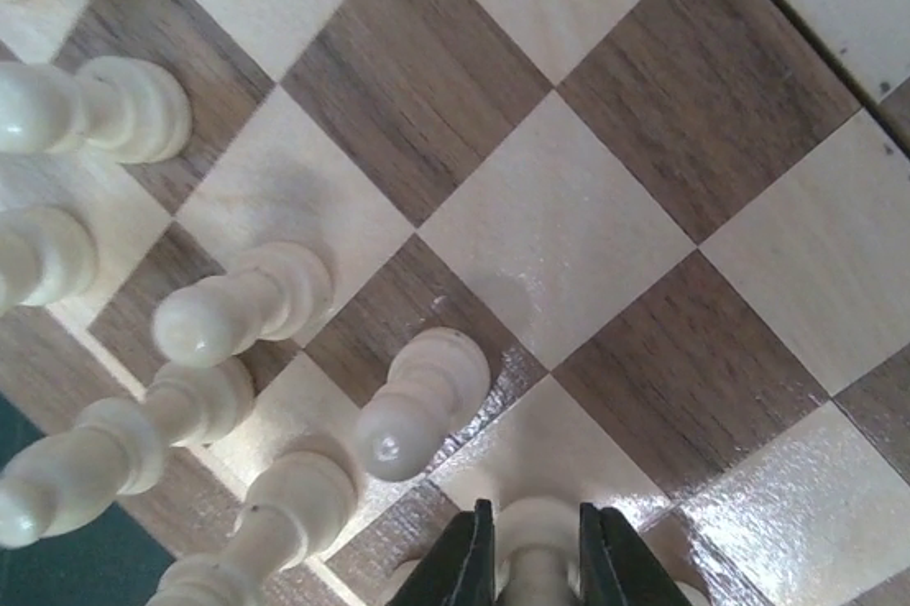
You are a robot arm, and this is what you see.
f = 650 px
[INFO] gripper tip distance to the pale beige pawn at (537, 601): 11 mm
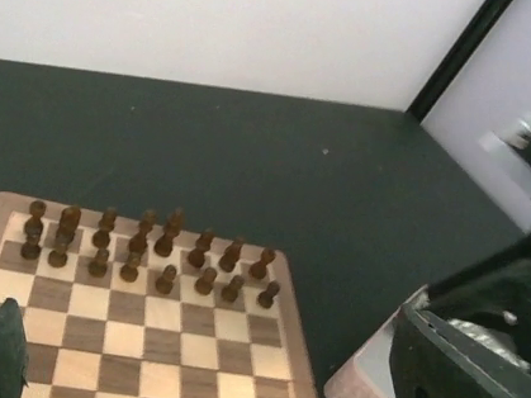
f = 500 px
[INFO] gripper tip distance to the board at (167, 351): 313 mm
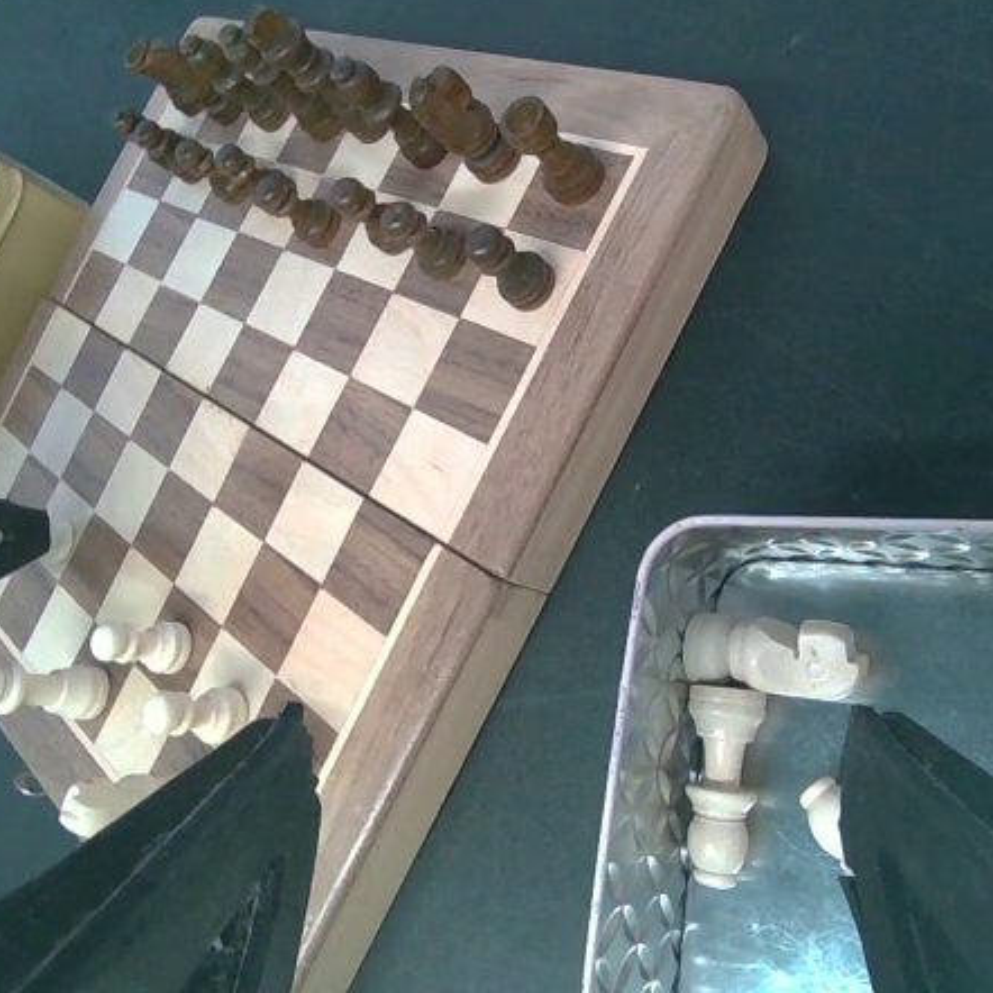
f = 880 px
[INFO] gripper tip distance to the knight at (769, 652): 104 mm
